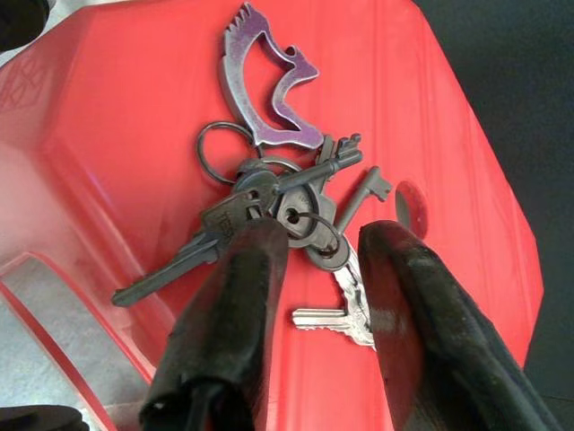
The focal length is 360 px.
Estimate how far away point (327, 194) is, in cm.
14.6
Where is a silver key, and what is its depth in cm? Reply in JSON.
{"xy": [228, 217], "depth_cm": 11.0}
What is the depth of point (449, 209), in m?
0.21
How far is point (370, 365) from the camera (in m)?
0.14
